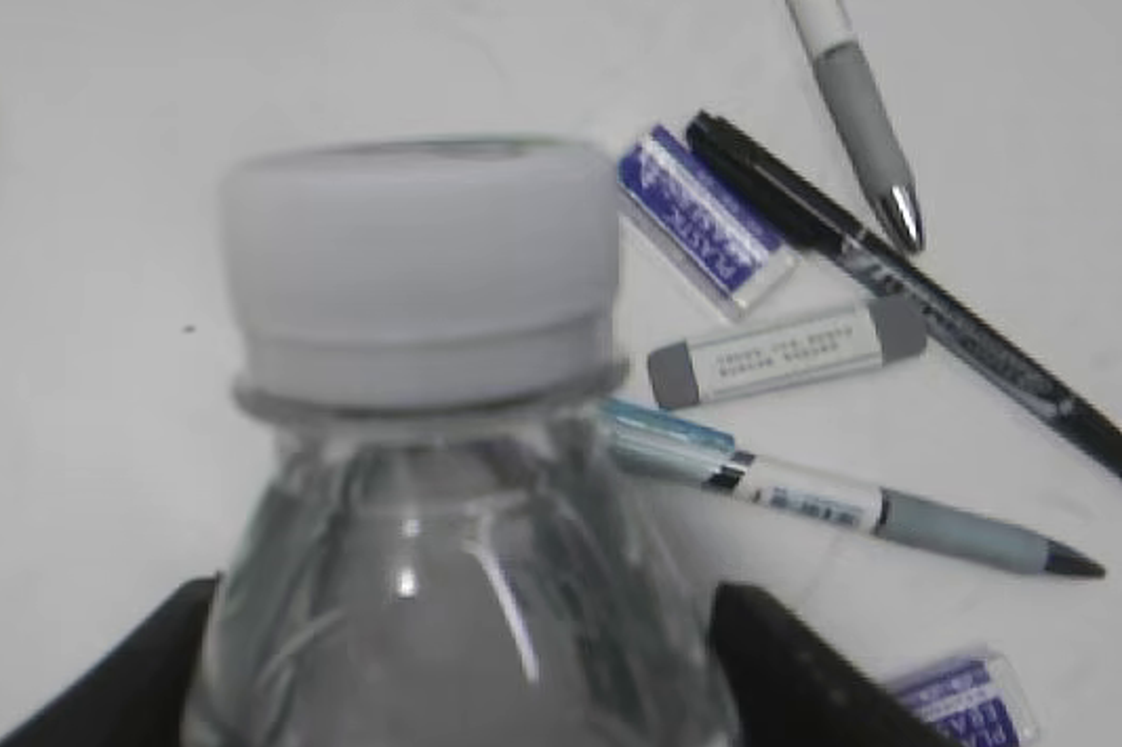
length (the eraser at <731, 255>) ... 4.8cm
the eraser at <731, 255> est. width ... 2.1cm
